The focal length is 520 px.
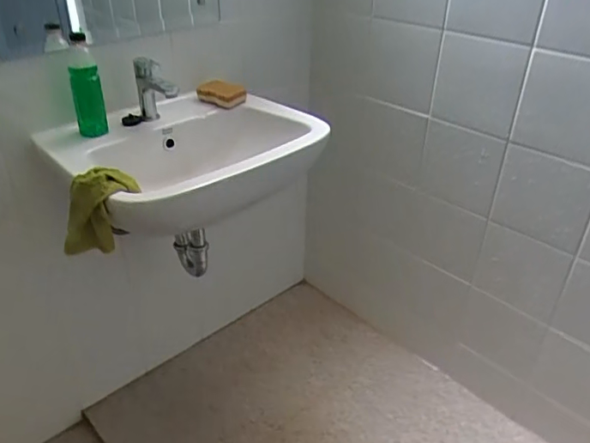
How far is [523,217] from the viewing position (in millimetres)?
1184

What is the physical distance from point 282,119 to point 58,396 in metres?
0.948

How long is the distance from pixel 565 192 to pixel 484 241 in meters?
0.237

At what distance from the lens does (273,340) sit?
162.6cm

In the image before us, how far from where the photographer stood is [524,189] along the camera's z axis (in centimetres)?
116.3

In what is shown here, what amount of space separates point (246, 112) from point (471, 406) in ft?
3.265

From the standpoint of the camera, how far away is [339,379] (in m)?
1.508

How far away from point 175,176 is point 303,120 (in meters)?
0.305

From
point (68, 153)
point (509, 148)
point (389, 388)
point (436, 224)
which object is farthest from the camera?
point (389, 388)

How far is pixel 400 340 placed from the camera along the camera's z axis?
5.187ft

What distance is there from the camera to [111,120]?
1042 mm

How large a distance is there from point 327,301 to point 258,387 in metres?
0.421

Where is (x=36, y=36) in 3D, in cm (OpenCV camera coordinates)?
(-47.2, -33.7, 92.9)

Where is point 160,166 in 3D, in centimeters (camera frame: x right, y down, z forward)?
(-28.9, -11.9, 110.6)

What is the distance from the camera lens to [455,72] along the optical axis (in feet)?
3.897

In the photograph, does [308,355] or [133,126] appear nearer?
[133,126]

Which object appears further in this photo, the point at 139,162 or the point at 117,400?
the point at 117,400

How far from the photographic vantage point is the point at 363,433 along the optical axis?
53.97 inches

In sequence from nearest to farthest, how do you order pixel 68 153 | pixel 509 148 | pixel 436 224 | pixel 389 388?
pixel 68 153, pixel 509 148, pixel 436 224, pixel 389 388

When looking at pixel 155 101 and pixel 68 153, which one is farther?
pixel 155 101

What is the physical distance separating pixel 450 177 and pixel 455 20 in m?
0.354

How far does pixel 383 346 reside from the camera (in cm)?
160.2

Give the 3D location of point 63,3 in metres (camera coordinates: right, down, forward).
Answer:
(-0.937, -0.878, 2.060)
